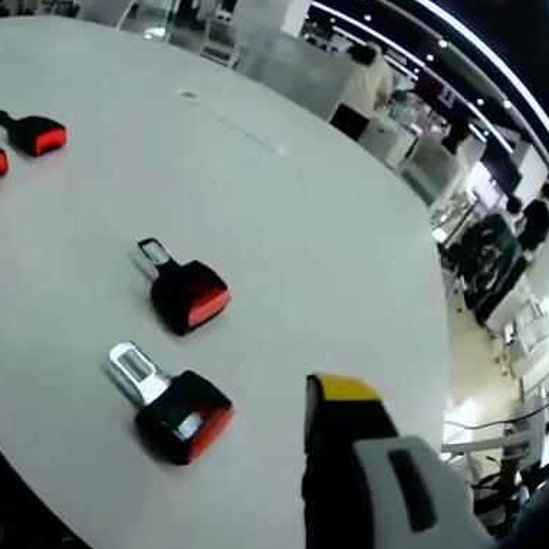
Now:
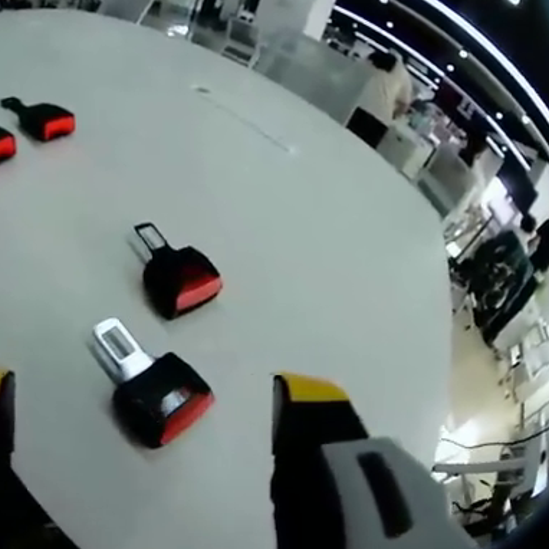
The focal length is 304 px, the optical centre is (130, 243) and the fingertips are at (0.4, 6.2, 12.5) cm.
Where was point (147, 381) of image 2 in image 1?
[168, 401]
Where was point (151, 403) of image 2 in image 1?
[175, 423]
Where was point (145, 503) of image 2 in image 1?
[175, 518]
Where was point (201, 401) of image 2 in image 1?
[223, 415]
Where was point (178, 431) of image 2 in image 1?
[204, 447]
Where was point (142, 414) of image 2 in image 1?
[167, 434]
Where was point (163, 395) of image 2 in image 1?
[186, 414]
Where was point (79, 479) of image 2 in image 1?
[108, 502]
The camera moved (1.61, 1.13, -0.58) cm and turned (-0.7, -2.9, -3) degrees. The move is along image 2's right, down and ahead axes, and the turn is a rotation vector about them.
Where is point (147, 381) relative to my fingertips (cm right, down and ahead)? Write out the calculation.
Same point in image 1: (168, 401)
Lens distortion: too large to triangulate
Estimated depth ≈ 16.9 cm
Right of the camera ≈ 1.0 cm
Down from the camera ≈ 8.3 cm
From the fingertips = (right, down, depth) − fingertips = (1.0, 8.3, 16.9) − (0.4, 6.2, 12.5) = (0.6, 2.1, 4.4) cm
Is that point where the fingertips would close? no
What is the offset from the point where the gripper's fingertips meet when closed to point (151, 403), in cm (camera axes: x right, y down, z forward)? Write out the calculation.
Same point in image 1: (175, 423)
Lens distortion: too large to triangulate
Estimated depth ≈ 15.8 cm
Right of the camera ≈ 1.2 cm
Down from the camera ≈ 9.2 cm
From the fingertips = (right, down, depth) − fingertips = (1.2, 9.2, 15.8) − (0.4, 6.2, 12.5) = (0.8, 3.0, 3.3) cm
Is that point where the fingertips would close? no
